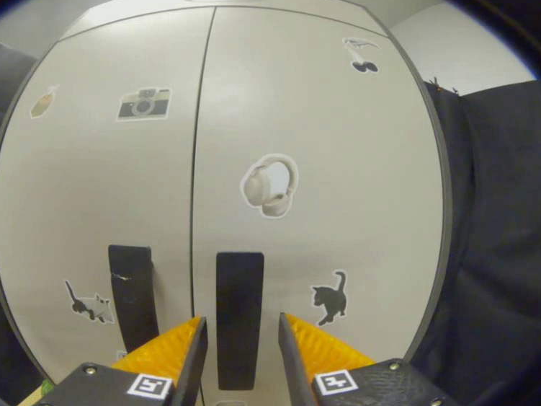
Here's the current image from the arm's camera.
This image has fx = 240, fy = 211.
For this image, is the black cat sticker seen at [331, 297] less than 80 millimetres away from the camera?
no
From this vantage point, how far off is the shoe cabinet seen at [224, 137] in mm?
169
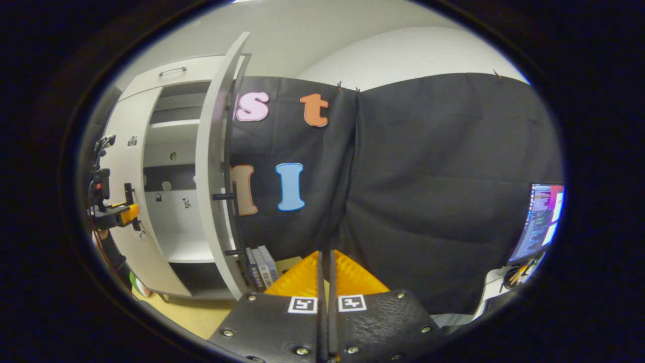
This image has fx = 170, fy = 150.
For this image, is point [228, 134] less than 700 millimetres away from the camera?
yes
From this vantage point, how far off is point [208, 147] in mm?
152
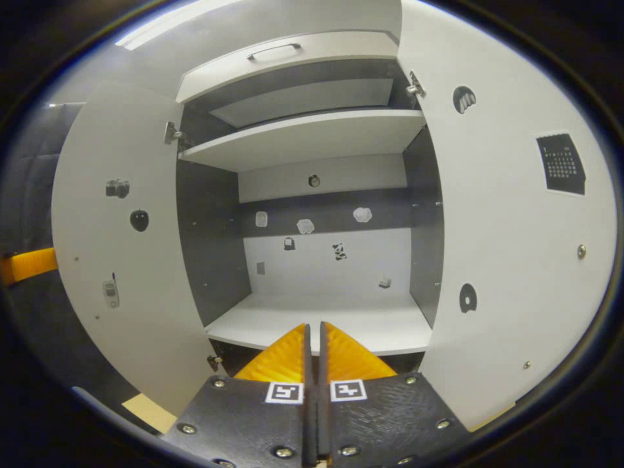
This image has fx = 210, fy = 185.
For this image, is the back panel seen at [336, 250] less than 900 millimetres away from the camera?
yes
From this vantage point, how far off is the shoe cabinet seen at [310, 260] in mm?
636
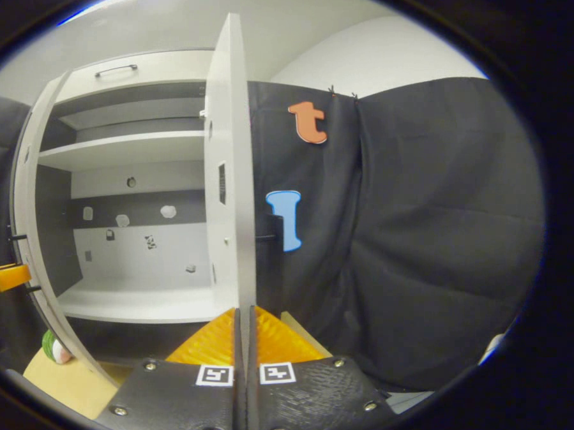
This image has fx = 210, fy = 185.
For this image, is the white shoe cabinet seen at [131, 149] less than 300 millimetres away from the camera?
no
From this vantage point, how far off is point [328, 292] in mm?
955
